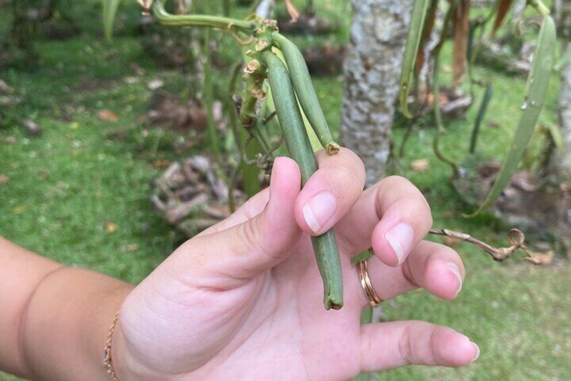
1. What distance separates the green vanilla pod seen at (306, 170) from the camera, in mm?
346 mm
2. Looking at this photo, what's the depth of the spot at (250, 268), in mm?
386 mm
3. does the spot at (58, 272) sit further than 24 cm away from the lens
Yes
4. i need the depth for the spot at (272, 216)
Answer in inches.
14.0 in
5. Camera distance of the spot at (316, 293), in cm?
42.6 cm
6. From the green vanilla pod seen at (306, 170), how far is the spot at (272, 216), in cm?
2.7 cm
